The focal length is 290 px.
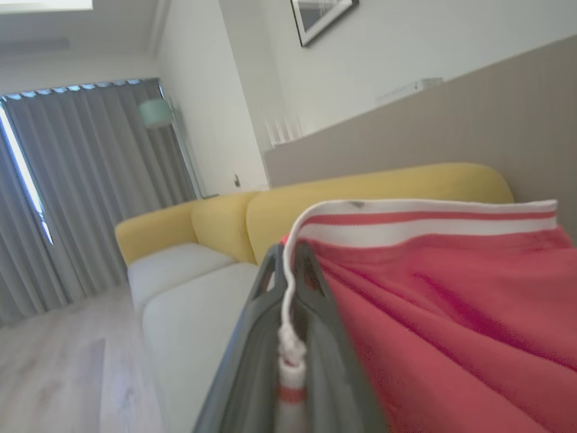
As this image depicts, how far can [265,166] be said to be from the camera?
1.845 m

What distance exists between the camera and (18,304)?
2.643 metres

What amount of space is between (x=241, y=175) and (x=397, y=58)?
1.294m

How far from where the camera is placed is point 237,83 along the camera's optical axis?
1.792 meters

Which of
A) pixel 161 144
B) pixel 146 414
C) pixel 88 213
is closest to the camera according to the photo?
pixel 146 414

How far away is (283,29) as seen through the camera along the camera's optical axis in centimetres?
171.4

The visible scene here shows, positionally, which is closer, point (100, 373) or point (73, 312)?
point (100, 373)

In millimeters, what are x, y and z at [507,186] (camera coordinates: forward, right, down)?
(727, 548, -75)

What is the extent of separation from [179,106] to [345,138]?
231.4cm

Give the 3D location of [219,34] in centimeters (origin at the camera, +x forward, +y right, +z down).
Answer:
(179.6, -41.5, -109.7)

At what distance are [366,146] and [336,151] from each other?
174 mm

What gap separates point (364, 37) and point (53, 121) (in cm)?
302.6

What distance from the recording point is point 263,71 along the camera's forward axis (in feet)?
5.983

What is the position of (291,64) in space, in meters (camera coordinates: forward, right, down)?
(1.755, 0.016, -0.891)

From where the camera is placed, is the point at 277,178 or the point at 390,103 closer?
the point at 390,103

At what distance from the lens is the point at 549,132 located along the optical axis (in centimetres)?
66.3

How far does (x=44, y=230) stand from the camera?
9.080 feet

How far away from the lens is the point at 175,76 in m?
2.794

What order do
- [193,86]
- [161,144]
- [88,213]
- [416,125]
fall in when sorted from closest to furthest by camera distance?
1. [416,125]
2. [193,86]
3. [88,213]
4. [161,144]

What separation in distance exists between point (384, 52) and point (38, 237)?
329.8 cm

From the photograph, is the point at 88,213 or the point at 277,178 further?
the point at 88,213

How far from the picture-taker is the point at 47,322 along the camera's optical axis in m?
2.416

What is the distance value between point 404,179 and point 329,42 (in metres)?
1.052
